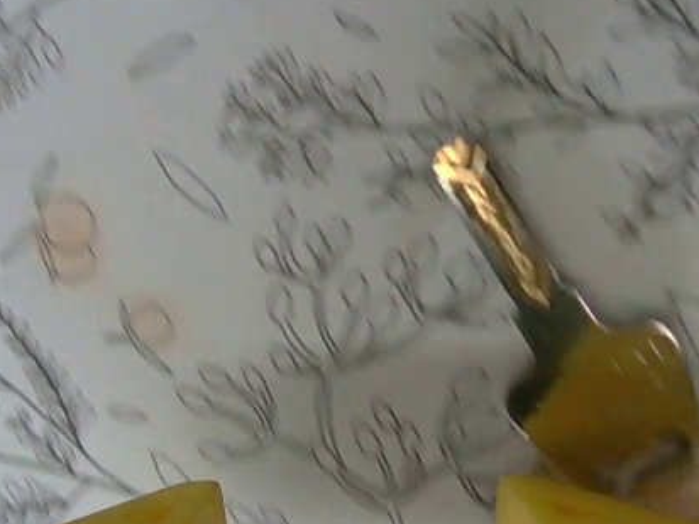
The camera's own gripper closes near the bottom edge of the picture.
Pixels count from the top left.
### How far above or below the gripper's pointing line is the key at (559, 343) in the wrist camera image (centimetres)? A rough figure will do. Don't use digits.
Two centimetres up

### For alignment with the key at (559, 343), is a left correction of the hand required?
Nope

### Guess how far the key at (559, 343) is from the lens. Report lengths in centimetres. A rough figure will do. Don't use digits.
Nine centimetres

